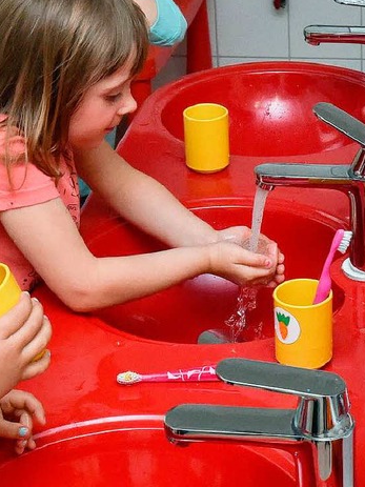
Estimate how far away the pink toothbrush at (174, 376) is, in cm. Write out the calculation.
Edges: (116, 377), (216, 373)
Physical size across the line of sight ≈ 11.7 cm
Apparent size = sqrt((216 - 116)^2 + (377 - 373)^2) = 100 px
Focal length ≈ 1640 px
Distance = focal length * physical size / apparent size = 1640 * 11.7 / 100 = 191.9 cm
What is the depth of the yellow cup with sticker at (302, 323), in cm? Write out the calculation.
Edges: (303, 278), (302, 368)
Physical size across the line of sight ≈ 10.3 cm
Apparent size = sqrt((303 - 302)^2 + (368 - 278)^2) = 90 px
Distance = focal length * physical size / apparent size = 1640 * 10.3 / 90 = 187.7 cm
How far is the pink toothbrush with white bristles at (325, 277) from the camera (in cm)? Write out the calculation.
Edges: (345, 230), (316, 304)
Physical size across the line of sight ≈ 9.2 cm
Apparent size = sqrt((345 - 316)^2 + (304 - 230)^2) = 79 px
Distance = focal length * physical size / apparent size = 1640 * 9.2 / 79 = 191.0 cm
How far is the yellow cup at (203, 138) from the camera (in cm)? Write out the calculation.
Edges: (205, 102), (207, 173)
Physical size across the line of sight ≈ 10.2 cm
Apparent size = sqrt((207 - 205)^2 + (173 - 102)^2) = 71 px
Distance = focal length * physical size / apparent size = 1640 * 10.2 / 71 = 235.6 cm
